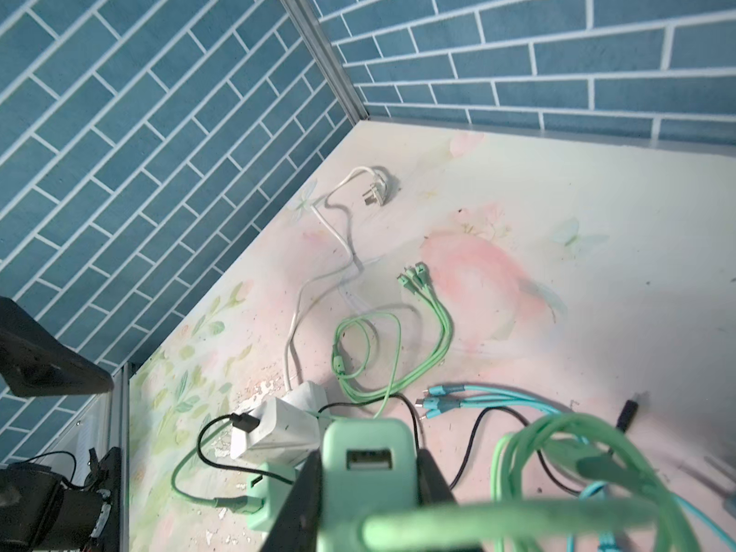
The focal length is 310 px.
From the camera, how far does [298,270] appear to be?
51.5 cm

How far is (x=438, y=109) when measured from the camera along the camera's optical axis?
21.88 inches

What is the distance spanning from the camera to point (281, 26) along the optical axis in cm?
61.1

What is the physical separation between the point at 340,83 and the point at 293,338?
542 millimetres

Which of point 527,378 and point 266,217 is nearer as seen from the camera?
point 527,378

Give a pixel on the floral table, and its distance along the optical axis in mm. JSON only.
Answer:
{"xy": [633, 215], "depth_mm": 287}

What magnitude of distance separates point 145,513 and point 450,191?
22.62 inches

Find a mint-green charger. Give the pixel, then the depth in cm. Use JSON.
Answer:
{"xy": [365, 442], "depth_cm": 8.4}

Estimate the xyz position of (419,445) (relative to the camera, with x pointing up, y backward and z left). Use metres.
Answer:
(-0.141, -0.271, -0.046)

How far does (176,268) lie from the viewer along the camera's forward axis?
2.159 feet

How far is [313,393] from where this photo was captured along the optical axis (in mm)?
335

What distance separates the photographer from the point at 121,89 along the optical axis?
512 millimetres

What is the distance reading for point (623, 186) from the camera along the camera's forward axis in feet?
1.003

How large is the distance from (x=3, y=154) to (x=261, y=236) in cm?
38.1

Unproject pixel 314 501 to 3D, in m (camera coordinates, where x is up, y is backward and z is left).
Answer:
(-0.050, -0.071, 0.013)

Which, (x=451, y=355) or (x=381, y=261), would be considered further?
(x=381, y=261)

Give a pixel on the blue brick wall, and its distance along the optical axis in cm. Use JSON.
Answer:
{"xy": [107, 143], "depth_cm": 52.5}

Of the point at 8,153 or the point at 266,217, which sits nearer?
the point at 8,153

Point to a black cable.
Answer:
(474, 427)

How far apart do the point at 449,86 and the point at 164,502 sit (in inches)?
27.02

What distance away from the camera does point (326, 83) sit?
697 millimetres
